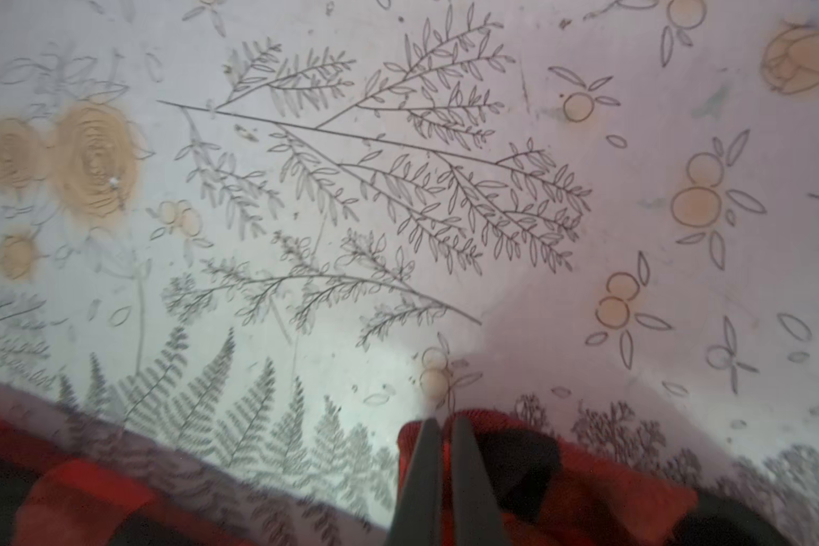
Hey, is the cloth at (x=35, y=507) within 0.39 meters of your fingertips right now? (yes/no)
Yes
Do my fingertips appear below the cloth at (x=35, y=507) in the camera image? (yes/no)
No
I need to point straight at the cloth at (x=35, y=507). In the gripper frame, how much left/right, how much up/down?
0.153 meters left / 0.056 meters down
